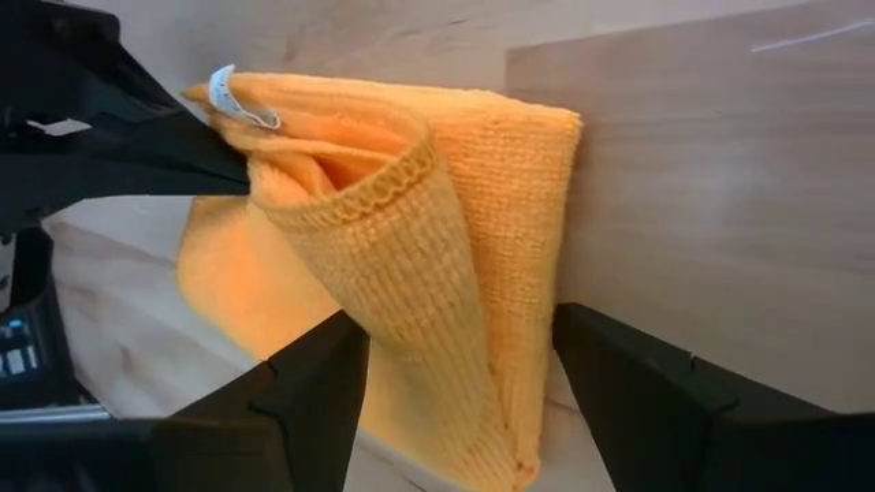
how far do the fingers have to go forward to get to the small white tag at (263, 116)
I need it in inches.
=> 1
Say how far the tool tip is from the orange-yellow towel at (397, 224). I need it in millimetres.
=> 37
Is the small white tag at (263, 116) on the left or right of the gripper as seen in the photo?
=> left
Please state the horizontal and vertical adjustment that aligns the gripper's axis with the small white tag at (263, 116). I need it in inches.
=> left: 2, up: 2
